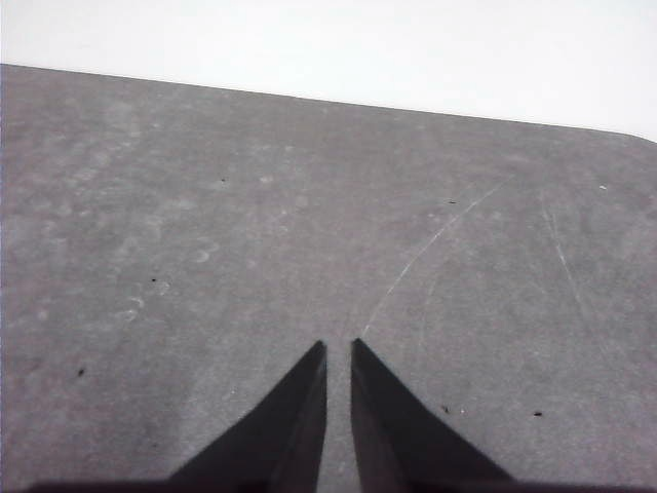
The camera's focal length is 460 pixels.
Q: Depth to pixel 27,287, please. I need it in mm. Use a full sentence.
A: Pixel 27,287 appears at a camera distance of 293 millimetres.
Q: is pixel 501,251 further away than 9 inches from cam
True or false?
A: true
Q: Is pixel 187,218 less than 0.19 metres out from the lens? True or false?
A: false
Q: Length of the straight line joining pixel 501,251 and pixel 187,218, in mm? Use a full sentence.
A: Pixel 187,218 lies at a distance from pixel 501,251 of about 267 millimetres.
